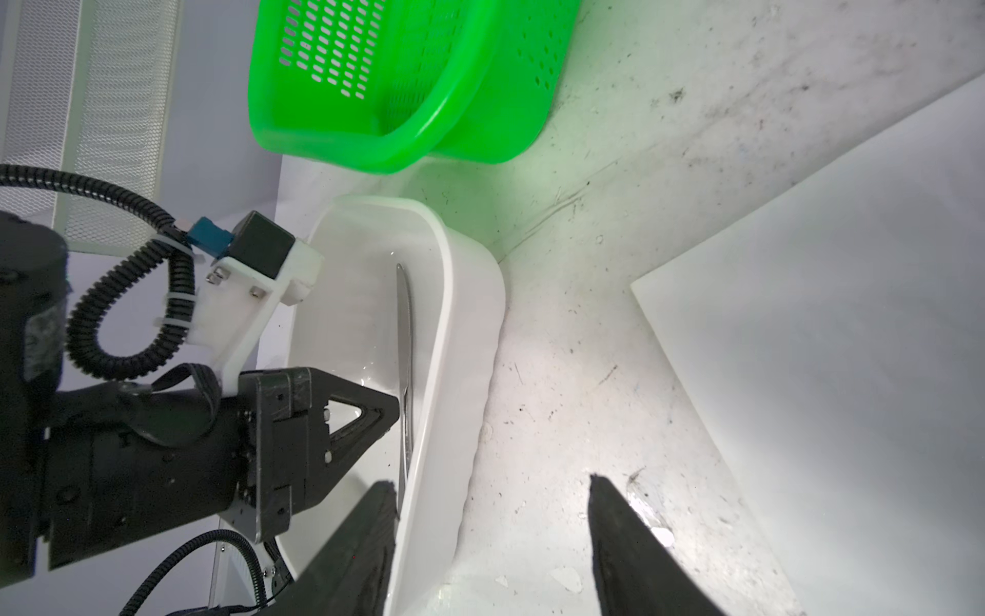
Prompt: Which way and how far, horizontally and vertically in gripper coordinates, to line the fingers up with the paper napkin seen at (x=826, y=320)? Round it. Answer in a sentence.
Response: Aligning the claw with the paper napkin seen at (x=826, y=320) in the tool frame takes 0.13 metres to the right and 0.02 metres up.

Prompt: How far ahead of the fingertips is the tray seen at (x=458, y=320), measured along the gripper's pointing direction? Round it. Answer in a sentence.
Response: The remaining forward travel before the fingers are even with the tray seen at (x=458, y=320) is 0.08 metres.

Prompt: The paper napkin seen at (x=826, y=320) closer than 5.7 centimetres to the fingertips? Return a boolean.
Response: false

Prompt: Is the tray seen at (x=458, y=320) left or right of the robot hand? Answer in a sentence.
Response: Relative to the end effector, the tray seen at (x=458, y=320) falls on the left.

